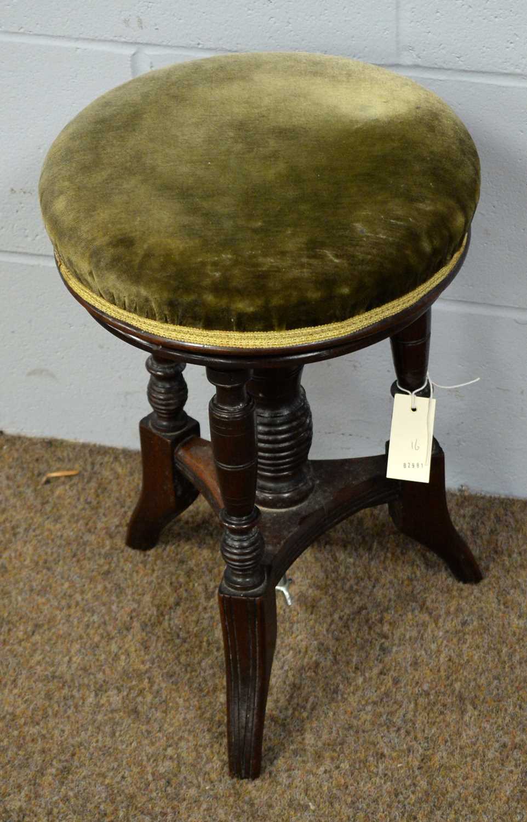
farther object (the green velvet cushion | the turned wooden leg near (240, 572)):
The turned wooden leg
length estimate for the auction tag near (411, 438):
0.07 m
breadth of the auction tag near (411, 438):
0.04 m
the green velvet cushion long side:
0.33 m
